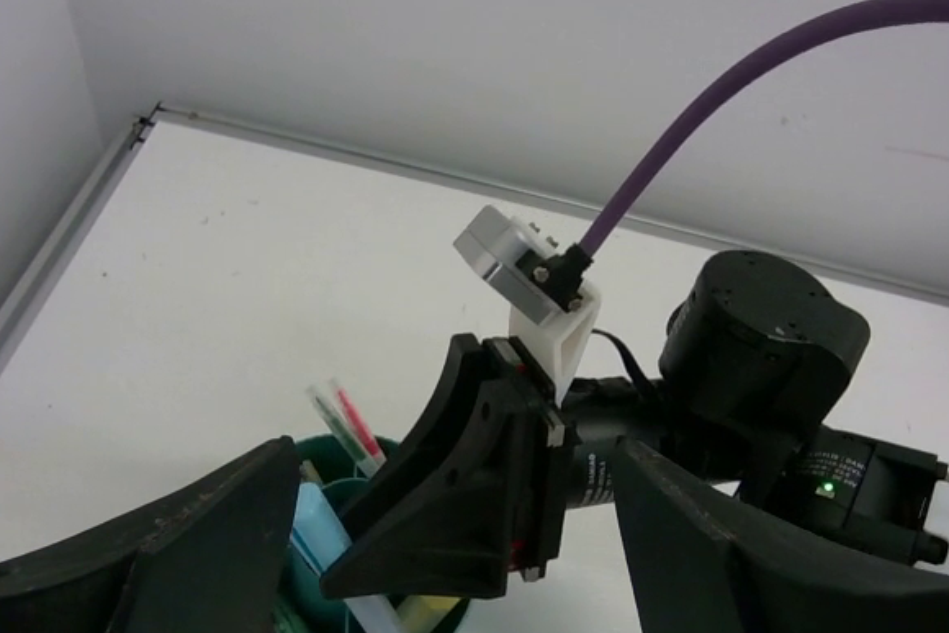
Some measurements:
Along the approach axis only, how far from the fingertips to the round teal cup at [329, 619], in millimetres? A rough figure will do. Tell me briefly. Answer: Around 41mm to go.
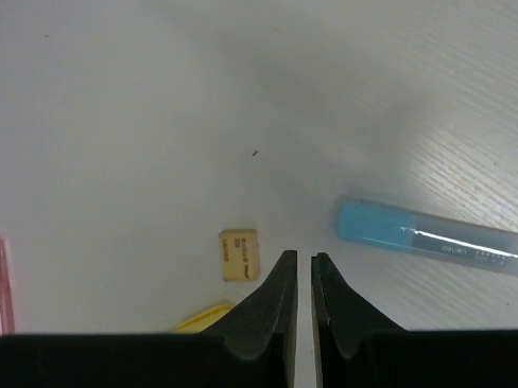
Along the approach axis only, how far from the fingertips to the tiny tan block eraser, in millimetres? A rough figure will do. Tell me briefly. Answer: Around 72mm to go.
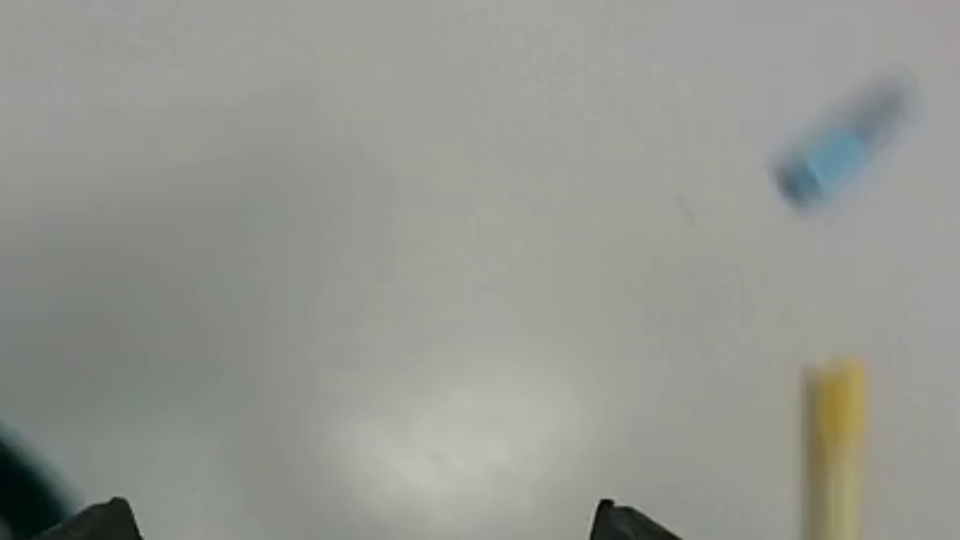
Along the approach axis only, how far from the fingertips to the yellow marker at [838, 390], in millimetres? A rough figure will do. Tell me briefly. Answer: Around 222mm to go.
